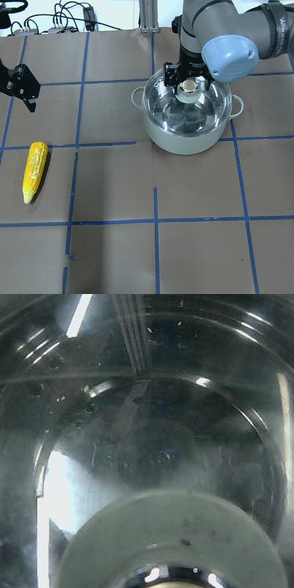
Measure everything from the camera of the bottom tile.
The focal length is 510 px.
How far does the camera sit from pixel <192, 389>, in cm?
25.7
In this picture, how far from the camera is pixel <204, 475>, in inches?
10.6
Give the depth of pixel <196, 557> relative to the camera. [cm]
13.3
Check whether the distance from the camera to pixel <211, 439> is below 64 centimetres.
yes
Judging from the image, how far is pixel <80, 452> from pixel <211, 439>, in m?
0.068
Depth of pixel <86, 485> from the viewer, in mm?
265
